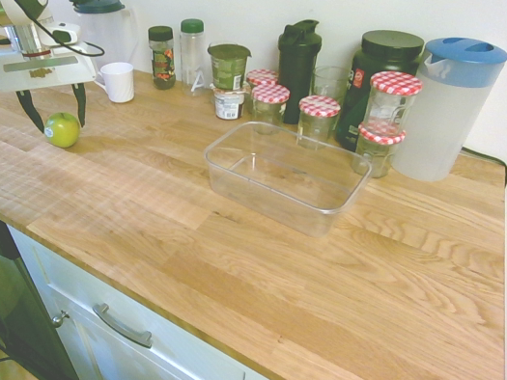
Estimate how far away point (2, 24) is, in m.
0.60
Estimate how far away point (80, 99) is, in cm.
78.4
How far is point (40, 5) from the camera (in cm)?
60.2
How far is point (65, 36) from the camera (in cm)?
69.6
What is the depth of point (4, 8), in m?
0.57
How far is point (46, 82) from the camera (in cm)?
75.0
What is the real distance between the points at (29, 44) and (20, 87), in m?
0.10
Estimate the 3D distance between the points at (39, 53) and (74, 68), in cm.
6.7
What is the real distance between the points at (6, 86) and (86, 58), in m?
0.17
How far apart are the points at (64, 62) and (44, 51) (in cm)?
3.8
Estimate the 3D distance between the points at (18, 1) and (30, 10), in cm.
2.2
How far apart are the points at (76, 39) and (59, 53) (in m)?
0.05
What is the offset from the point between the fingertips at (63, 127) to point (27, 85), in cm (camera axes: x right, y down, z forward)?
-4.2, -7.2, -7.5
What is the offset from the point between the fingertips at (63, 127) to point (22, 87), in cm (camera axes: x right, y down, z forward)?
-5.2, -6.8, -7.4
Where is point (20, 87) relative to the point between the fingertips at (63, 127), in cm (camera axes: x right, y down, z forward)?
-5.6, -6.8, -7.4
